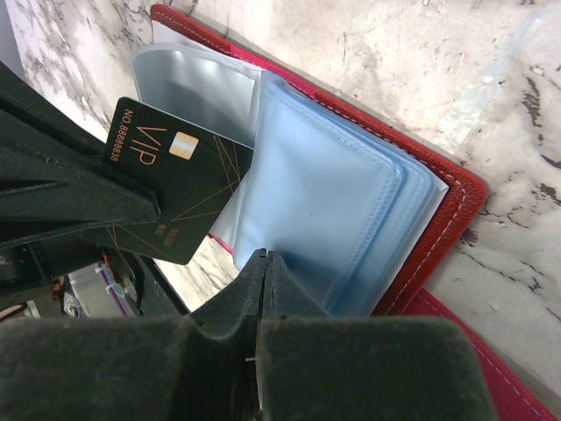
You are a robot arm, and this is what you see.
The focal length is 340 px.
What's the z-distance of the black card at (180,197) from the camera? 15.1 centimeters
How far does the surface at (485,222) lie from the point of view of this shot? 8.9 centimeters
what depth is the surface at (318,140) at 10.7 centimeters
I'd like the distance from the camera to the surface at (415,119). 9.3 centimeters
How much distance separates the camera from the surface at (254,107)? 12.8 centimeters
If I drew a straight line from the surface at (485,222) to the black card at (180,197), how long would it be? 11.7 centimeters
Please determine how far apart the surface at (152,310) and the surface at (275,263) are. 28.8 centimeters
Measure the straight-line distance from the surface at (405,179) to the surface at (318,140). 3.0 centimeters
